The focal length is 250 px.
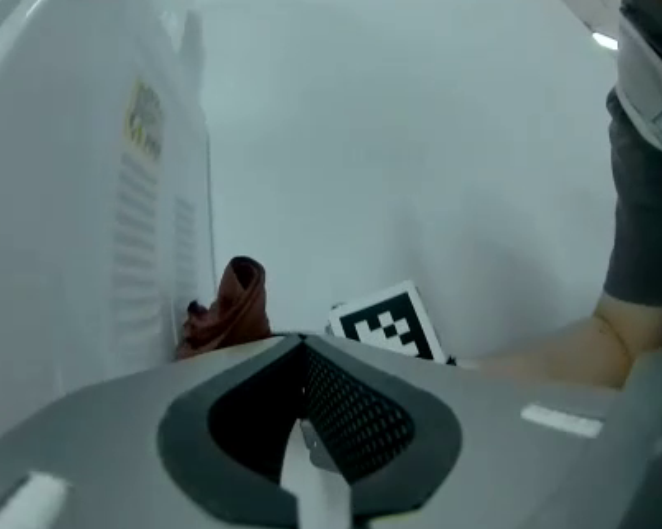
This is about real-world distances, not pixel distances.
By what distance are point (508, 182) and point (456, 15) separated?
1.429 feet

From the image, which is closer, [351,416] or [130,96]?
[351,416]

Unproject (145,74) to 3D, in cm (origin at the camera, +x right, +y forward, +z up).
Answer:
(-15.1, 13.3, 15.0)

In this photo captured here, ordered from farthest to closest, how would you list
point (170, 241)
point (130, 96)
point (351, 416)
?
point (170, 241), point (130, 96), point (351, 416)

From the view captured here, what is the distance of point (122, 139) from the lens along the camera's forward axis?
117mm

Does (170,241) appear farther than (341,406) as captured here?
Yes

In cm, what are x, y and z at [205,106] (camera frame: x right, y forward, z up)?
(-19.6, 30.7, 24.3)

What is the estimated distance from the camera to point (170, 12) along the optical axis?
0.681 ft

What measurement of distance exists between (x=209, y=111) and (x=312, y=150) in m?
0.179

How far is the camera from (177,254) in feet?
0.651

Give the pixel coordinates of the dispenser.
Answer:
(22, 211)

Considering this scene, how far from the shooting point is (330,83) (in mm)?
327

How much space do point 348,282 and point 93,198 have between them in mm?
260

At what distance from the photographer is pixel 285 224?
30.1 cm

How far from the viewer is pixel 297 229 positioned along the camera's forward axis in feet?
0.989

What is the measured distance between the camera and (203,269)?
256 millimetres

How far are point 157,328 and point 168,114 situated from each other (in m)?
0.197

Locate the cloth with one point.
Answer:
(228, 308)

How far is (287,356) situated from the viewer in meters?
0.098
